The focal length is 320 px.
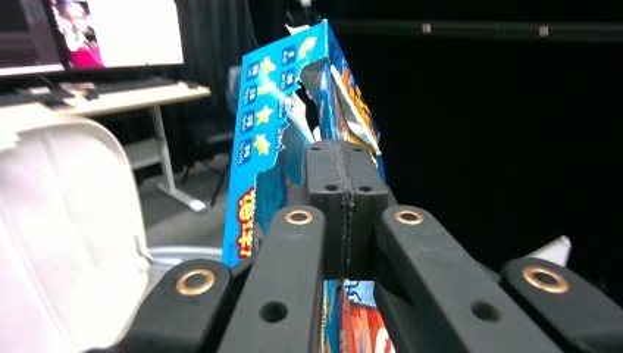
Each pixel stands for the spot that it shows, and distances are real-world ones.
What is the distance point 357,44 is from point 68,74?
147.0 cm

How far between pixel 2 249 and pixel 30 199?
1.02 inches

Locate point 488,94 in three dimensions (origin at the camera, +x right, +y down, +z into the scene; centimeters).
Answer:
(56.8, -26.3, 101.8)

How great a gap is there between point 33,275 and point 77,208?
1.66 inches

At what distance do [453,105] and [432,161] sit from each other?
0.23 metres

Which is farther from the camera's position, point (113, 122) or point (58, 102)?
point (113, 122)

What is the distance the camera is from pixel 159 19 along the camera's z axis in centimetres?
187.6

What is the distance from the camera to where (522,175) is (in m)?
1.00

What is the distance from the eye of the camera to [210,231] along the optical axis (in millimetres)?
1824

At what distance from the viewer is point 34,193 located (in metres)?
0.17

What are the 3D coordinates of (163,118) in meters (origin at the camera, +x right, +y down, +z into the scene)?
(-1.028, -0.406, 2.209)

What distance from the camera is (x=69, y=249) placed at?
0.19 m

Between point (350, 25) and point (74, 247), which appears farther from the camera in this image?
point (350, 25)

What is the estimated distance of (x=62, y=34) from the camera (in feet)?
5.09

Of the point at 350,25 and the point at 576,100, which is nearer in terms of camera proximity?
the point at 576,100

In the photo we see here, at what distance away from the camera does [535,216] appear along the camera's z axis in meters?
1.00

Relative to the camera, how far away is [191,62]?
2.21 m
